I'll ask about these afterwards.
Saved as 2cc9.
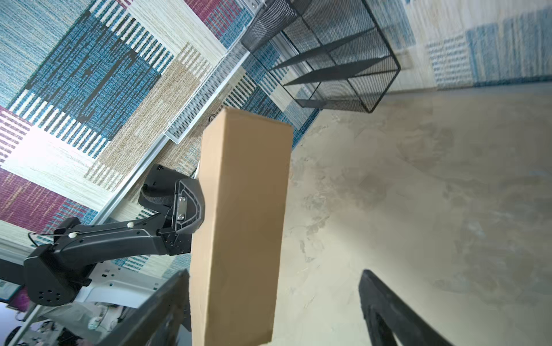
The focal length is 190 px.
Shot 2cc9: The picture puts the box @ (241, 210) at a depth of 128mm.
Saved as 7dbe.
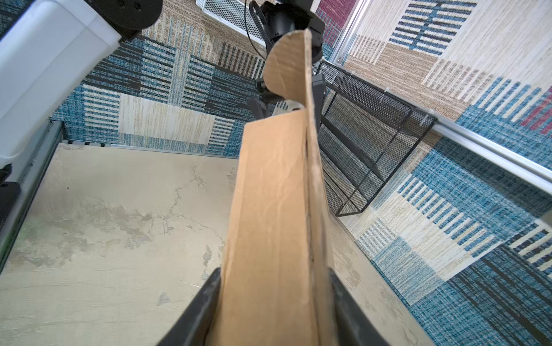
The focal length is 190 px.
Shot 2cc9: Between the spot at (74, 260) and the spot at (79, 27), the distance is 572mm.
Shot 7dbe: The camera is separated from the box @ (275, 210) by 95mm.
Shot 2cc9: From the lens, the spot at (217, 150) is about 126mm away.
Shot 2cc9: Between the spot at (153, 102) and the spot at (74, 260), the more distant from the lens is the spot at (153, 102).
